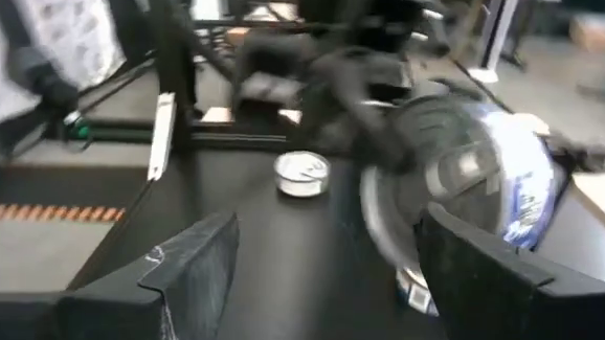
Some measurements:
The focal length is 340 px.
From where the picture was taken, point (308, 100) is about 216 mm away.
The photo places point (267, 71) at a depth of 220 mm.
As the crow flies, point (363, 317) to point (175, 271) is 336 mm.
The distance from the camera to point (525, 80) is 3225 mm.
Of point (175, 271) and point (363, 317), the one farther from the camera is point (363, 317).
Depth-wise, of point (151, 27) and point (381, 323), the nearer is point (381, 323).
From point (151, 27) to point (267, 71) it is 430 mm.
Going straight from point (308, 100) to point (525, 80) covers 3758 mm.
